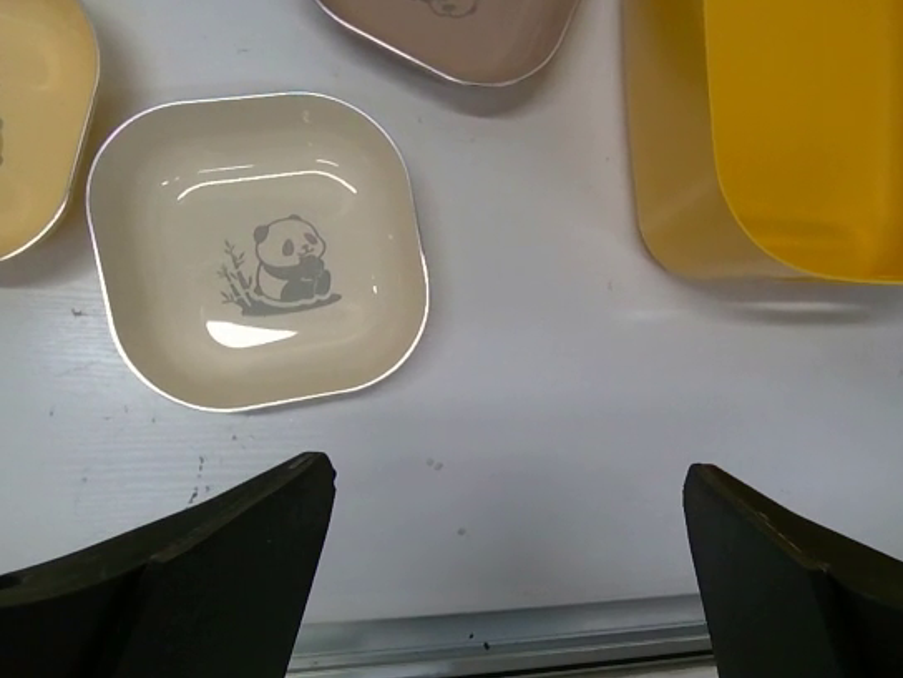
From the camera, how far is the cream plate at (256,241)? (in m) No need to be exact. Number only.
0.33

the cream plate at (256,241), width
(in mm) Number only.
152

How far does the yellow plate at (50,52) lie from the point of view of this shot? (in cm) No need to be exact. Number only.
30

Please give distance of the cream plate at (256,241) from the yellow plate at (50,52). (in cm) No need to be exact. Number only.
12

